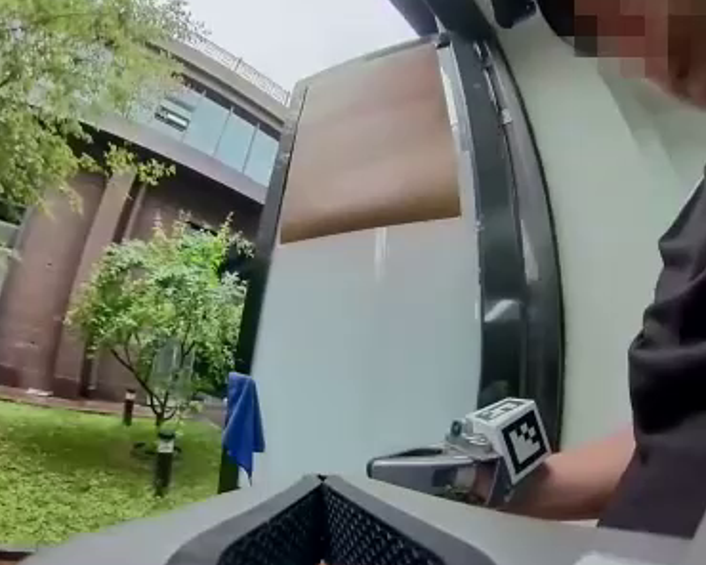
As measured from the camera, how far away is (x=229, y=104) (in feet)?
27.670

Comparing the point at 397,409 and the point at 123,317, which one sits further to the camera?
the point at 123,317

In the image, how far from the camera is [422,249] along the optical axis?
75.7 cm

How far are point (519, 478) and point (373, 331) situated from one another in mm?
519

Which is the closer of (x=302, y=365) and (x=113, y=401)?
(x=302, y=365)

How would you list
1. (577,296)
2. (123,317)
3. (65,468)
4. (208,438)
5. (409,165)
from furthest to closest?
(208,438)
(123,317)
(65,468)
(409,165)
(577,296)

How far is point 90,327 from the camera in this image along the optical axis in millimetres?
2219

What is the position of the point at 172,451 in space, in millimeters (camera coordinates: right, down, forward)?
(-1420, 1294, 1738)

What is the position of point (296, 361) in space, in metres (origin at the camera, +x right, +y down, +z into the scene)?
(-0.160, 0.225, 0.790)

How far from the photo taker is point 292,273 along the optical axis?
90.5 cm

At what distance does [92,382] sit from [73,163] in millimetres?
4406

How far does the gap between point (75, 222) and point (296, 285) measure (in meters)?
6.990

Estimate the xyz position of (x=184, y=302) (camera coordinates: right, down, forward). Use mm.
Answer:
(-1696, 152, 2616)

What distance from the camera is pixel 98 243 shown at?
484.1 centimetres

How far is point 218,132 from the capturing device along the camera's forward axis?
26.286ft

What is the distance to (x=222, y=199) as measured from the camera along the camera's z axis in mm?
7553

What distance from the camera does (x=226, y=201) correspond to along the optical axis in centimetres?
763.6

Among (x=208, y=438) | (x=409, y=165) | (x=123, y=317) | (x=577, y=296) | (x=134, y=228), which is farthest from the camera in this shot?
(x=134, y=228)

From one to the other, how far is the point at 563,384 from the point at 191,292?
2.944 m

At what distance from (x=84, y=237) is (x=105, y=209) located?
2.572 ft

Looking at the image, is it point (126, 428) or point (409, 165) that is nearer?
point (409, 165)

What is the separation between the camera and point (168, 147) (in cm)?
602.8

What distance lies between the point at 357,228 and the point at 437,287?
0.980 ft
